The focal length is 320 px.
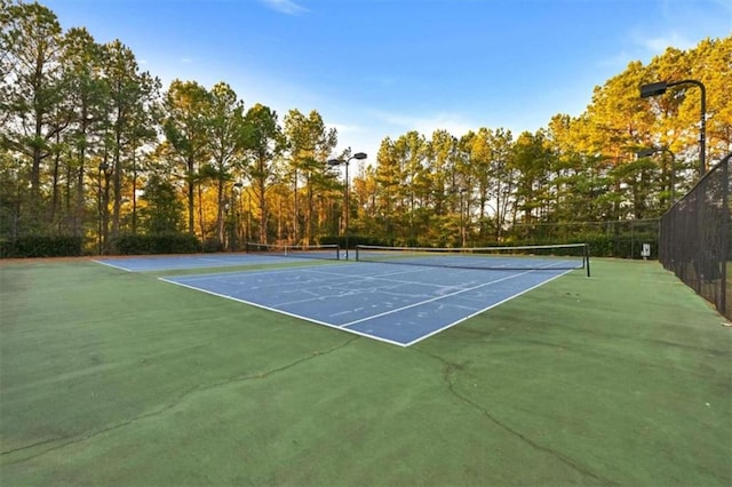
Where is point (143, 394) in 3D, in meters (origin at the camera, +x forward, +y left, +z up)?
(2.47, 1.74, -1.18)

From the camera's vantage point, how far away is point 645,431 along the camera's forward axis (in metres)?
1.98

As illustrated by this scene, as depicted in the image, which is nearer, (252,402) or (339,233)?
(252,402)

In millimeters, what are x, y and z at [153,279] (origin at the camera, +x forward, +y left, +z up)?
(9641, 6460, -1097)

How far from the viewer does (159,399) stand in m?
2.40

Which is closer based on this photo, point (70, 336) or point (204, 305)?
point (70, 336)

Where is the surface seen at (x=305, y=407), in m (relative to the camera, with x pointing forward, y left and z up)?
(2.28, 0.43, -1.18)

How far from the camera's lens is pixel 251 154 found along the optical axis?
29422 millimetres

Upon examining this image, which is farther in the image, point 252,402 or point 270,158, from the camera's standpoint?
point 270,158

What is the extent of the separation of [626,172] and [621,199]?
6.57 feet

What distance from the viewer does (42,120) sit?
20.7 meters

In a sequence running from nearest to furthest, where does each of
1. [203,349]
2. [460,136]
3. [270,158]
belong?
[203,349] → [270,158] → [460,136]

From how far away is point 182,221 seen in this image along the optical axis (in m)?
33.9

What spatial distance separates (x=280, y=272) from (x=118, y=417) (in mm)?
9456

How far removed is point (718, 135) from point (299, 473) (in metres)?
26.6

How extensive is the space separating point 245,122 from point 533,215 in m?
29.5

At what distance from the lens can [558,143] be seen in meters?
31.1

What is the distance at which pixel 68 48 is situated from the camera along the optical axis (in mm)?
21609

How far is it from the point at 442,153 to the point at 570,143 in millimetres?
12549

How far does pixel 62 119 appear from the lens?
2144 centimetres

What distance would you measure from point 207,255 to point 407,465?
24575 mm

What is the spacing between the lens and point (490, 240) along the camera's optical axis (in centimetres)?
3331

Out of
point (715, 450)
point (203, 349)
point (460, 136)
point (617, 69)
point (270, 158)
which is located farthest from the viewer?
point (460, 136)
